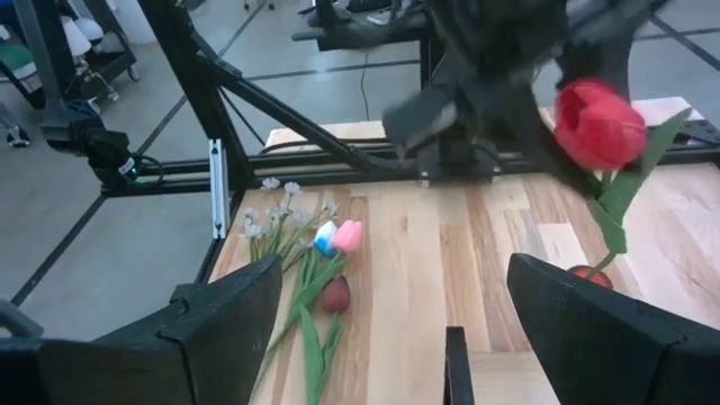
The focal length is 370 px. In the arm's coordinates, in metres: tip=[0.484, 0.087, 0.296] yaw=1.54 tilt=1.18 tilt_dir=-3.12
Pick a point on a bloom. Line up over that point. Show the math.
Bloom: pixel (595, 122)
Spot straight below the gripper: below the image
Offset right in the image ~ 0.106 m
Offset up in the image ~ 0.094 m
Image right, in the arm's axes = (cos(yaw), sin(yaw)) = (cos(1.54), sin(1.54)) = (0.031, 1.000)
Image up, in the arm's axes = (-sin(yaw), cos(yaw)) = (-1.000, 0.031)
Move = offset right * image right + offset up * image up = 0.106 * (0.031, 1.000) + 0.094 * (-1.000, 0.031) = (-0.091, 0.109) m
New position = tip + move = (0.484, 0.087) + (-0.091, 0.109) = (0.393, 0.196) m
Length of the move = sqrt((-0.091)**2 + 0.109**2) = 0.142 m
Already lined up (within 0.02 m)? 0.142 >= 0.02, so no
